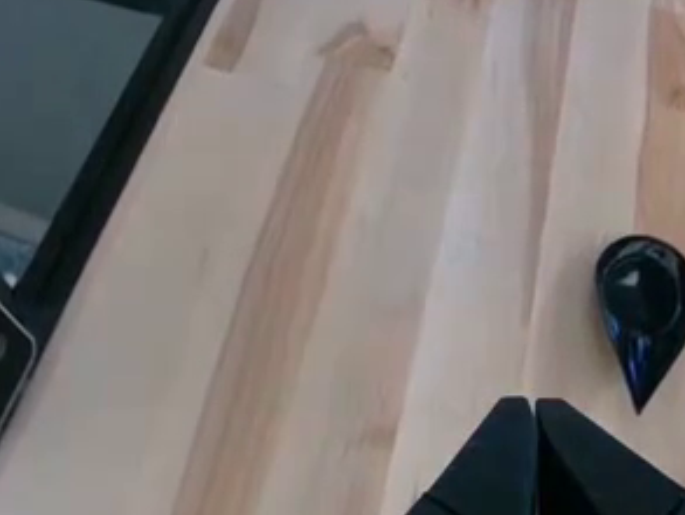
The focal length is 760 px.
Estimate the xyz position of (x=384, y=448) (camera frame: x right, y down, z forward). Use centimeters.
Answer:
(1.7, 7.4, 29.4)

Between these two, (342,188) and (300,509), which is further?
(342,188)

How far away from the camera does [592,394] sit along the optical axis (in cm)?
30.6

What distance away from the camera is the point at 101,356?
315 millimetres

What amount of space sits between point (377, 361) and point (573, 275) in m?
0.100

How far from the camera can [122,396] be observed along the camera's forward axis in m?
0.306

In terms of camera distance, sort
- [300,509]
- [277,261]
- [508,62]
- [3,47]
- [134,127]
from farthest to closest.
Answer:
[3,47] → [508,62] → [134,127] → [277,261] → [300,509]

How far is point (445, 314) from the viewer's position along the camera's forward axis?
0.325m

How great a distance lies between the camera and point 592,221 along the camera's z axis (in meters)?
0.352

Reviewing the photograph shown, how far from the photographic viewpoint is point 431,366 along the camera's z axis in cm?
31.2

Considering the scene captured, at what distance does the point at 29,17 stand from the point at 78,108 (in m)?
0.250

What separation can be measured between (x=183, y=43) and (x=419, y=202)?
0.147 meters

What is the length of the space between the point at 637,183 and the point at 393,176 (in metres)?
0.121

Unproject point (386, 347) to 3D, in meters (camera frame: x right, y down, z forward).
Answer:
(0.019, 0.038, 0.317)

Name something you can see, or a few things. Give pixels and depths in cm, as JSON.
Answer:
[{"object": "teardrop plate", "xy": [644, 307], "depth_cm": 31.3}]

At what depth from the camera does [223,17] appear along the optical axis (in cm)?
41.5

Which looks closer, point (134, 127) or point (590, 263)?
point (590, 263)

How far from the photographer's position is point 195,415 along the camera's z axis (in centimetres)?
30.2
